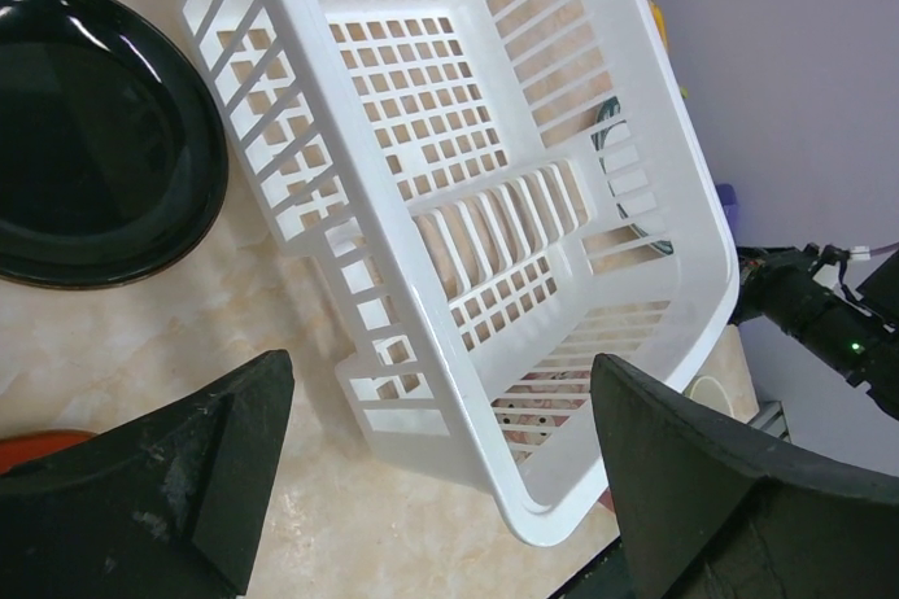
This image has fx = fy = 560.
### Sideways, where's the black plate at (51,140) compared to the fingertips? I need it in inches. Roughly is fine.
7 inches left

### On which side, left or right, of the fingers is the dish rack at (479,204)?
Right

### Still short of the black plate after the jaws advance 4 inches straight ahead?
Yes

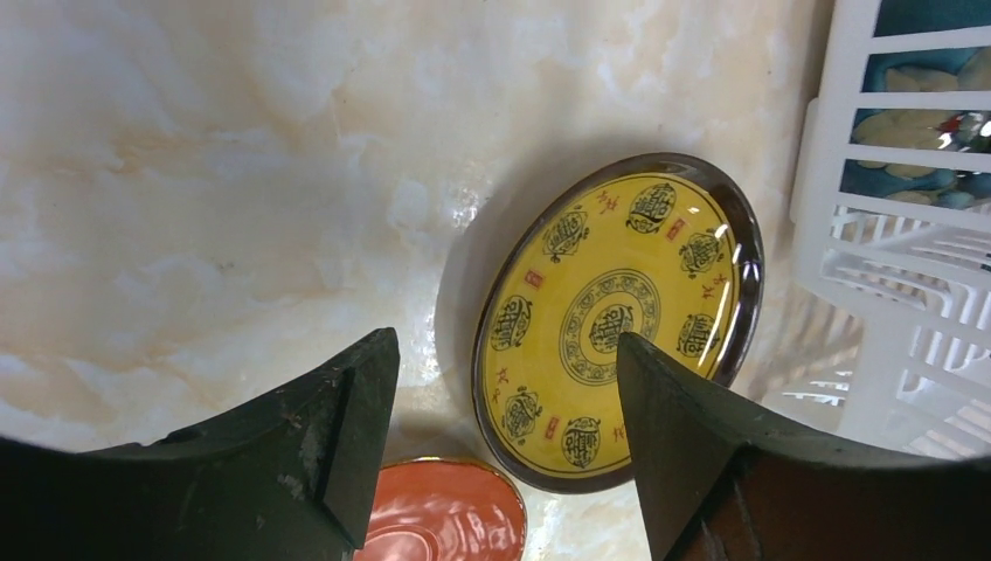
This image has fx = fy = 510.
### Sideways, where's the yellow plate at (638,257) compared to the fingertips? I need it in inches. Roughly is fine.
2 inches right

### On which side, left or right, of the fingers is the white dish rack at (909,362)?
Right

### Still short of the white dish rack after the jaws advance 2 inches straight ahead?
No

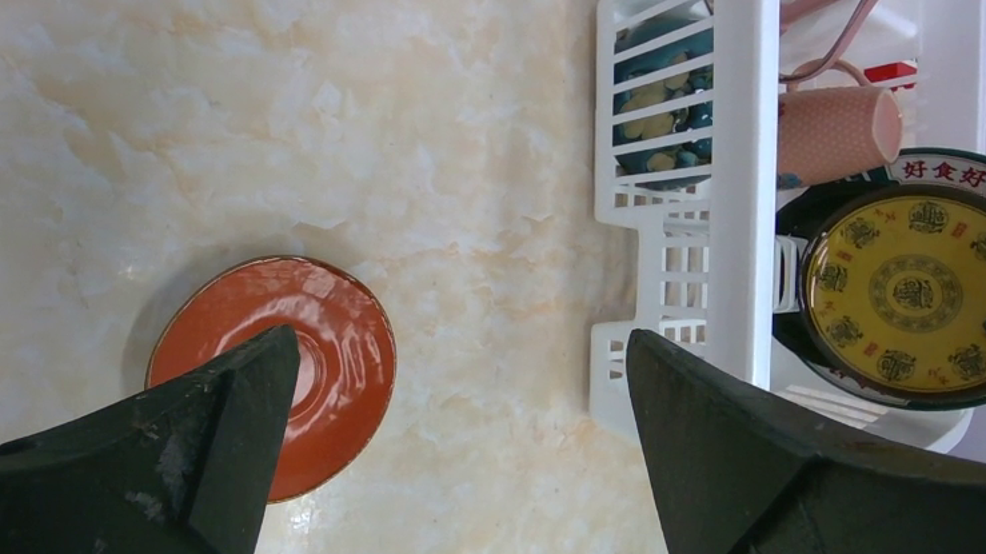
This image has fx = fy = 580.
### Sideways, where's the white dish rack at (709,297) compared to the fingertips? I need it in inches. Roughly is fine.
5 inches right

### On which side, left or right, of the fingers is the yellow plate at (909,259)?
Right

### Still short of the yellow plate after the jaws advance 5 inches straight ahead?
Yes

